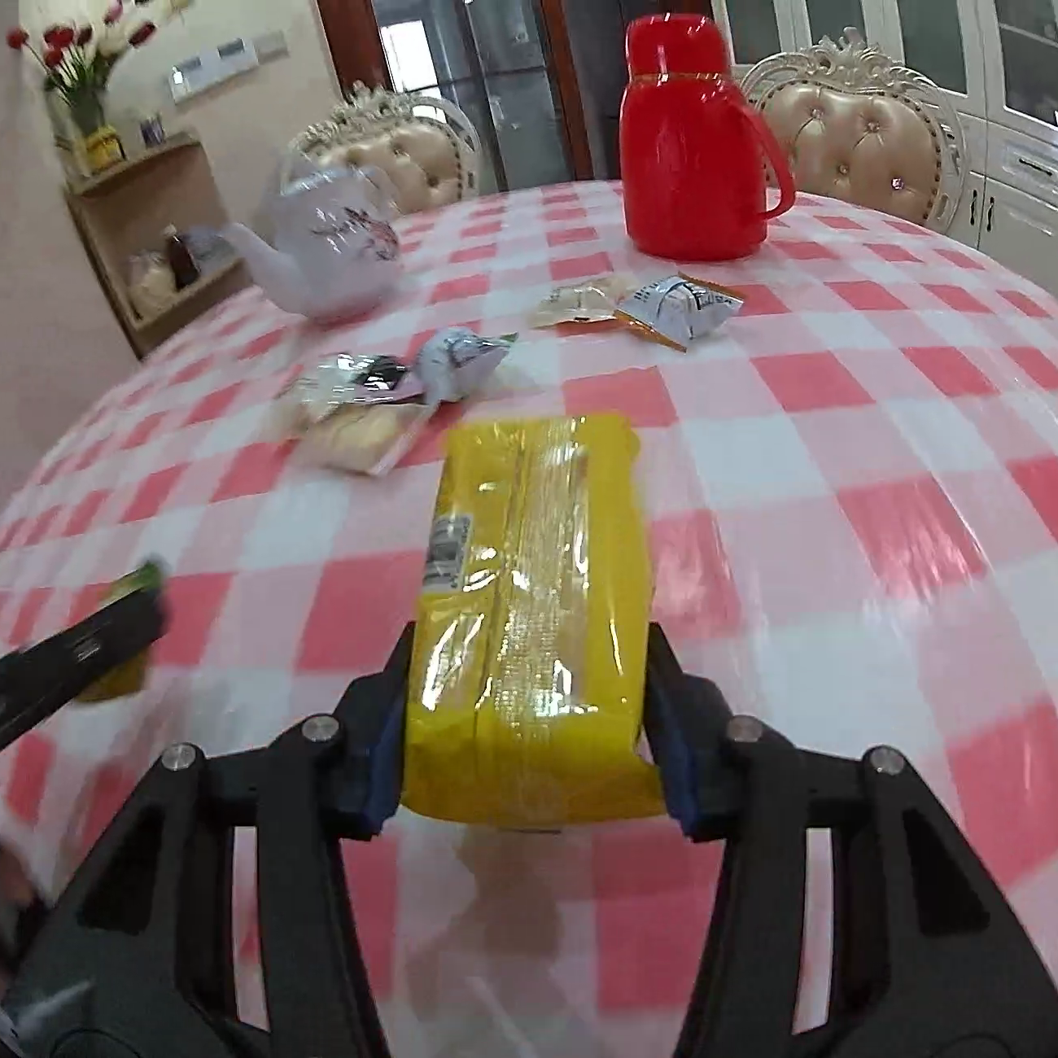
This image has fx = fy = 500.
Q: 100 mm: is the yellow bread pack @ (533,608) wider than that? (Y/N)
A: N
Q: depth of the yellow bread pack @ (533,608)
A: about 10.1 cm
